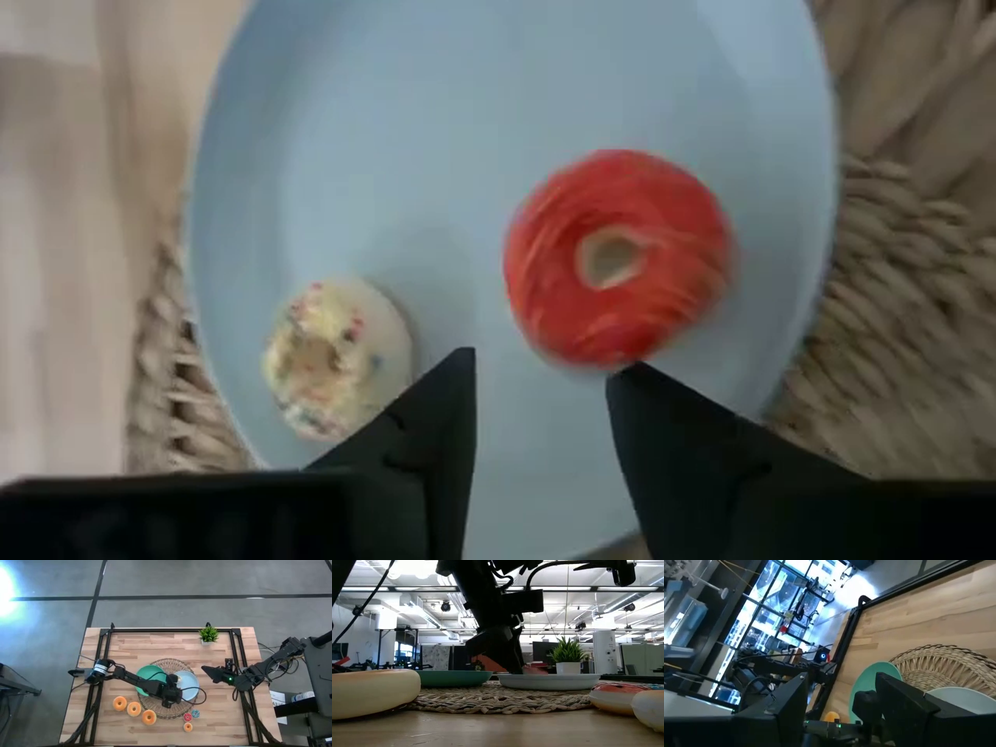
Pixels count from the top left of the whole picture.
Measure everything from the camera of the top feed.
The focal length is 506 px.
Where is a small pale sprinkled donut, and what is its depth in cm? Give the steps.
Position in the image: (331, 356)
Opposite edges: (277, 407), (394, 304)
Apparent size = sqrt((394 - 277)^2 + (407 - 304)^2) = 156 px
Actual size: about 4.8 cm
Depth = focal length * actual size / apparent size = 506 * 4.8 / 156 = 15.6 cm
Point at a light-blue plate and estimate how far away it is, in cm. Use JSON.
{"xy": [466, 127], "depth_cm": 14.9}
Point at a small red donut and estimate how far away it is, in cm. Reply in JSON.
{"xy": [618, 255], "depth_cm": 11.3}
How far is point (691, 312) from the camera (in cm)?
10.4
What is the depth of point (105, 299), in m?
0.24
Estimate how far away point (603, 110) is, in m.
0.13
